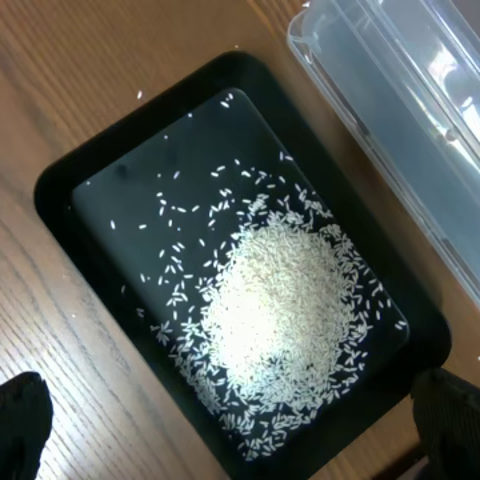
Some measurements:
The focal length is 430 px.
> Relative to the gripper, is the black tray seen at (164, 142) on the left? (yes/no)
Yes.
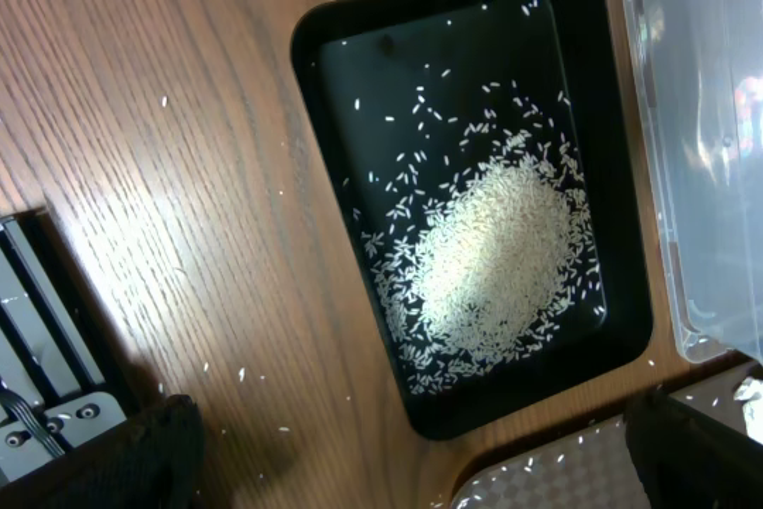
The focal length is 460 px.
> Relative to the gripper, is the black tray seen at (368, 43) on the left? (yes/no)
Yes.
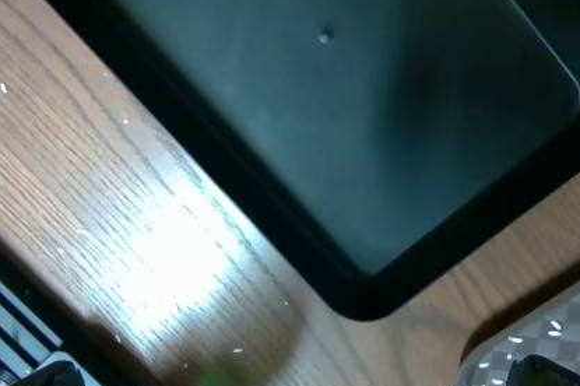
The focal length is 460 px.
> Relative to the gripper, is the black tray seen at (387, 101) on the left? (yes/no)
No.
